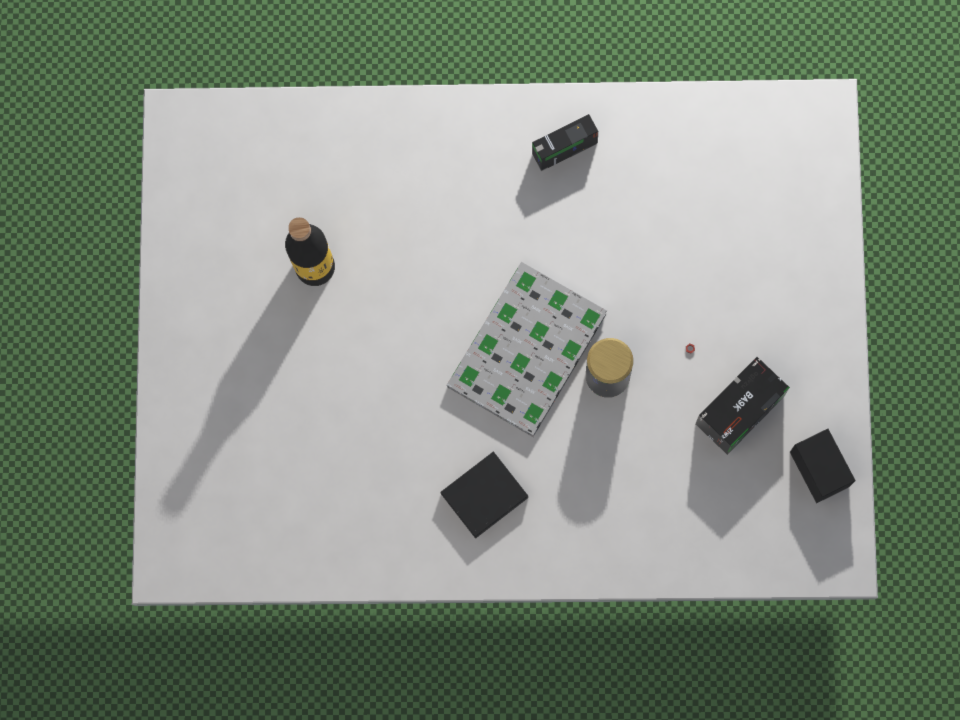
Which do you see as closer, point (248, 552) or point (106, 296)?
point (248, 552)

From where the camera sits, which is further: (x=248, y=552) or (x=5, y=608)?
(x=5, y=608)

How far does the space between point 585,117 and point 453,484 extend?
57.6cm

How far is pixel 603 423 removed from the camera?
3.310 meters

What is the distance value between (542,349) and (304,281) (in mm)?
368

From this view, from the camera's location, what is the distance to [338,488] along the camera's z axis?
3.301 meters

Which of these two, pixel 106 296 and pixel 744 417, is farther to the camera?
pixel 106 296

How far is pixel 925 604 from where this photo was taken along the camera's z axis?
407.1 cm

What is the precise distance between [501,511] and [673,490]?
0.254 meters

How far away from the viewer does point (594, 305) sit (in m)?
3.323

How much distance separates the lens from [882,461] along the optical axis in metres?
4.123

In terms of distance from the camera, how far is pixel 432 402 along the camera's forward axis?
332.2 cm

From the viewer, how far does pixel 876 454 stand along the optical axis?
162.43 inches

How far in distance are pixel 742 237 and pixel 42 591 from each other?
1.533 metres

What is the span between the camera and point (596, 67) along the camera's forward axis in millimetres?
4283

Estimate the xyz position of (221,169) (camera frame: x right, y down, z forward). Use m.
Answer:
(-0.389, -0.287, 3.400)

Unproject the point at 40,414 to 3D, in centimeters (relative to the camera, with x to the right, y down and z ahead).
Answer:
(-81.4, 10.1, 418.0)
